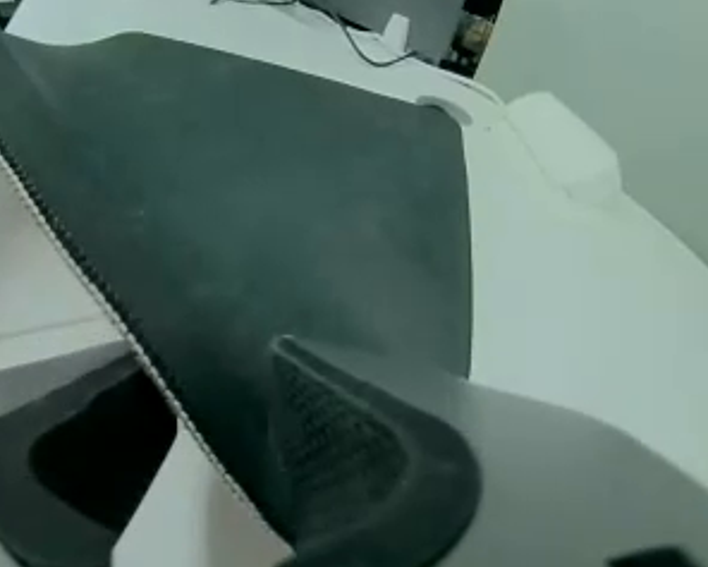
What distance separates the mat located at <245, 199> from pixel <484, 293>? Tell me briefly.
Looks like 15.0 cm.
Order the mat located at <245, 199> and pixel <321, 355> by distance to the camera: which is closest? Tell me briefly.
Should be pixel <321, 355>.
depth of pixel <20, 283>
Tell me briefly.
Looks like 12.9 cm.
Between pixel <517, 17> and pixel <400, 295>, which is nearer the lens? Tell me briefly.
Going with pixel <400, 295>.
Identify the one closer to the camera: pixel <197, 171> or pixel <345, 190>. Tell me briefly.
Pixel <197, 171> is nearer the lens.
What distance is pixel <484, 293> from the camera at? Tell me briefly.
Roughly 22.9 cm from the viewpoint.
